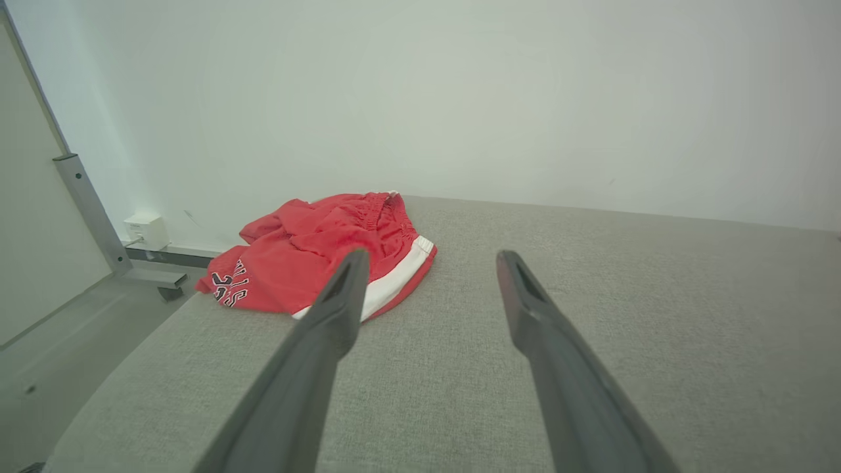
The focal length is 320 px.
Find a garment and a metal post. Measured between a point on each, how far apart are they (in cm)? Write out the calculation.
Garment: at (315, 252), depth: about 33.7 cm
Metal post: at (89, 210), depth: about 69.0 cm
Gap across the image: about 65.7 cm
Depth gap = 69.0 - 33.7 = 35.3 cm
Total distance = sqrt(gap across the image^2 + depth gap^2) = sqrt(65.7^2 + 35.3^2) = 74.6 cm
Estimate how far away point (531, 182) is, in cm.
65.8
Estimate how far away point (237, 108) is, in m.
0.673
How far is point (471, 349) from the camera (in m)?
0.251
